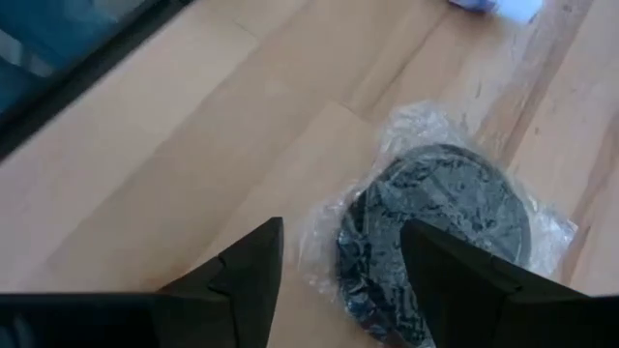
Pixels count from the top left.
- Distance of the dark disc seen at (441,188) from the gripper fingertips (inches)? Answer in a sentence.
- Right now, the dark disc seen at (441,188) is 2.3 in from the gripper tips.
